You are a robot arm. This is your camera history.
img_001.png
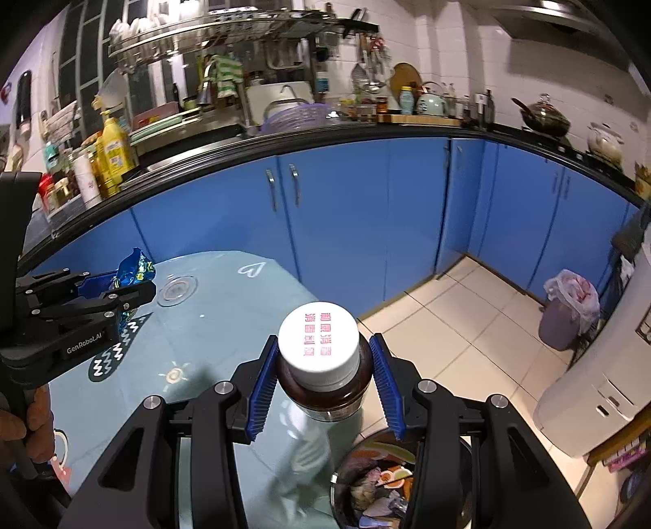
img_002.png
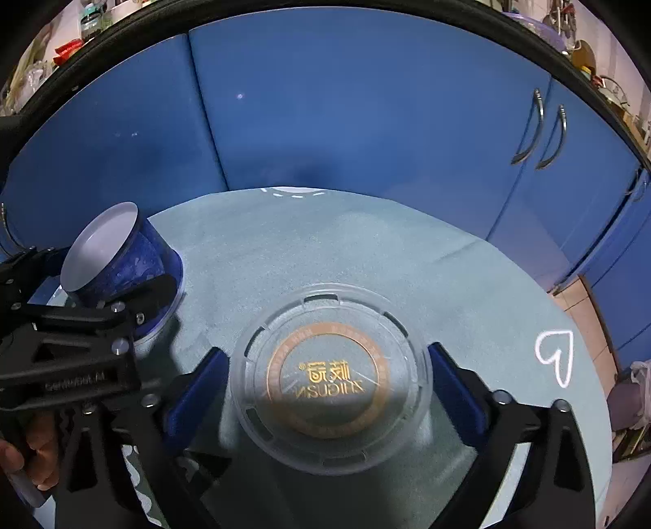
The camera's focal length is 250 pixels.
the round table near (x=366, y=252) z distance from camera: 6.0 in
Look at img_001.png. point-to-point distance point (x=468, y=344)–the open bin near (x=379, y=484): 29.1 in
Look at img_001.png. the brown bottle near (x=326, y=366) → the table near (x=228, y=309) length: 12.1 in
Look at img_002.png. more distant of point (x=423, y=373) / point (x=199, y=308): Point (x=199, y=308)
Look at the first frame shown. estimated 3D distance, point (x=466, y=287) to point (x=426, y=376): 23.7 in
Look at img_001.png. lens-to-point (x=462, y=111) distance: 44.1 in
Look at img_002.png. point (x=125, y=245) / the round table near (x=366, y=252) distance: 5.5 in
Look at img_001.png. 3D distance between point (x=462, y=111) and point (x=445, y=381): 59.0 in
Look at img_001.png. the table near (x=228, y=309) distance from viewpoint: 13.7 in
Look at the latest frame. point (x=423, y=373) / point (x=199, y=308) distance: 5.0 in
